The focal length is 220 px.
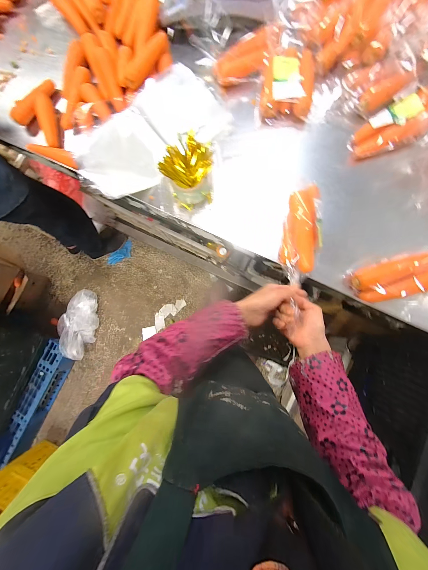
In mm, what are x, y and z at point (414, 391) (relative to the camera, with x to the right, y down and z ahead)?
(418, 224, 452)

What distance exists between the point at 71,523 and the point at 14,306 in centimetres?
153.9

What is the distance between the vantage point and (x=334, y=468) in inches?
13.40

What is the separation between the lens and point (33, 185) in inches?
31.11

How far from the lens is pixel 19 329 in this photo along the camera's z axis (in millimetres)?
1221

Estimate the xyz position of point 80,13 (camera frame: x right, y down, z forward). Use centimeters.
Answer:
(-39.6, -80.8, 64.3)

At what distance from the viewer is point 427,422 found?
1.306 feet

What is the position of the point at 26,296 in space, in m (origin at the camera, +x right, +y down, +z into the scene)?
(-1.136, 0.070, 1.311)

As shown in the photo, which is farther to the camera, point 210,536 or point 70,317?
point 70,317

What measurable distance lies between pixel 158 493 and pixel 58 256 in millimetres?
1699

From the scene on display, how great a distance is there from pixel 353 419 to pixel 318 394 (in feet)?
0.189

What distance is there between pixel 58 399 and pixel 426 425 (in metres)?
1.689

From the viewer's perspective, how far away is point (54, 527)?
0.129 meters

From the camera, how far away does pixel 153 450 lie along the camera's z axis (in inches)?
7.34

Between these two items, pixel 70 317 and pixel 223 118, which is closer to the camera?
pixel 223 118

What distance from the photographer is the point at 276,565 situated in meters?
0.125

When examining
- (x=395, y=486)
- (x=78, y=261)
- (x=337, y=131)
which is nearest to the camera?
(x=395, y=486)

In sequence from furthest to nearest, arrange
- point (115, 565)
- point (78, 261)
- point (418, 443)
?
point (78, 261) → point (418, 443) → point (115, 565)

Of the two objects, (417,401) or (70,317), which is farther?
(70,317)

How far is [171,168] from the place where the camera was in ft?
1.634

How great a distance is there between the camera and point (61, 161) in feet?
1.899

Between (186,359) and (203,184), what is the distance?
39.9cm

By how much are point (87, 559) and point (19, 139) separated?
924 mm
